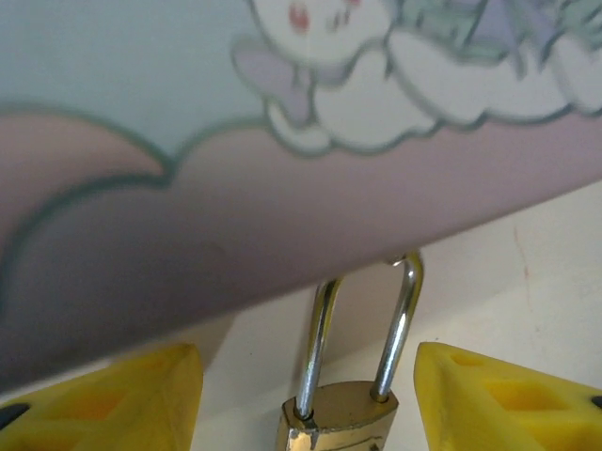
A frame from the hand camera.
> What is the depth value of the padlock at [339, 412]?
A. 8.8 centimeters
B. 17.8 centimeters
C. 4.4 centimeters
A
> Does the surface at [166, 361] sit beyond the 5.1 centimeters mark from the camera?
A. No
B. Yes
B
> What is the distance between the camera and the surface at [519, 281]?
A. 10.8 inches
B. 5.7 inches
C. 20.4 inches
B
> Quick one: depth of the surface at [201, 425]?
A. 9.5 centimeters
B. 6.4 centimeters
A
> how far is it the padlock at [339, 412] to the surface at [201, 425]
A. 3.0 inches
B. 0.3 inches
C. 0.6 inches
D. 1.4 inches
D
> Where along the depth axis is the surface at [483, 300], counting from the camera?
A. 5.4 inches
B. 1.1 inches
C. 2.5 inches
A
